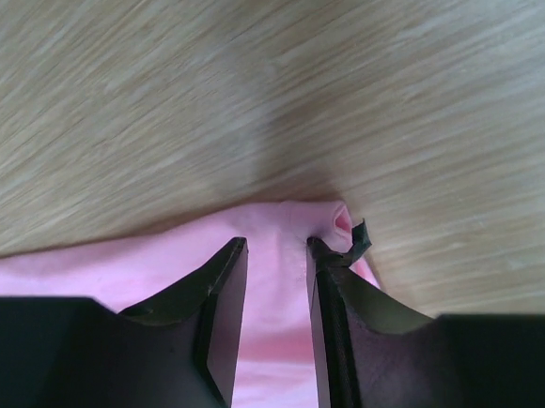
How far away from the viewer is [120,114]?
0.14 metres

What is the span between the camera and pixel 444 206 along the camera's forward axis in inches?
5.36

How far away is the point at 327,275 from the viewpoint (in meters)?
0.10

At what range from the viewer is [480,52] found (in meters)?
0.10

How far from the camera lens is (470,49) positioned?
0.324 feet

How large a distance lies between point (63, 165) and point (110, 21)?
73mm

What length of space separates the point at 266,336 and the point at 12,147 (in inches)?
6.16

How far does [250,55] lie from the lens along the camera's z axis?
0.11 metres

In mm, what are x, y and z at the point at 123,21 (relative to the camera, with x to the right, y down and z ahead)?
(-45, -56, 112)

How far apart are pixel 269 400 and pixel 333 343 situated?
22.8 cm

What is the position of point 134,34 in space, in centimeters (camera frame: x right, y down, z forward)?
(-4.3, -5.3, 11.5)

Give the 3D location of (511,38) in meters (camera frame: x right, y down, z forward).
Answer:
(0.064, -0.044, 0.095)

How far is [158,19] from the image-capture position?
0.361 ft

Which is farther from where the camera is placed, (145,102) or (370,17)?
(145,102)

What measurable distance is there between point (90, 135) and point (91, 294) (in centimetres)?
11.5

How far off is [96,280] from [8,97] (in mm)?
108

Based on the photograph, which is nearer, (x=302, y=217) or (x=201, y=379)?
(x=201, y=379)

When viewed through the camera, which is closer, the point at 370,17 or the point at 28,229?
the point at 370,17

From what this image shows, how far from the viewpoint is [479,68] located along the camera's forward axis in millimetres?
102

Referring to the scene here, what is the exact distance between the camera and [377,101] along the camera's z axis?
114mm

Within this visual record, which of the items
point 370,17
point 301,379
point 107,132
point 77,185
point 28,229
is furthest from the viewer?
point 301,379

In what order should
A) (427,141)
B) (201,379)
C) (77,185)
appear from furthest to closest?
(77,185)
(427,141)
(201,379)

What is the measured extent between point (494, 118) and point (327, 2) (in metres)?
0.06
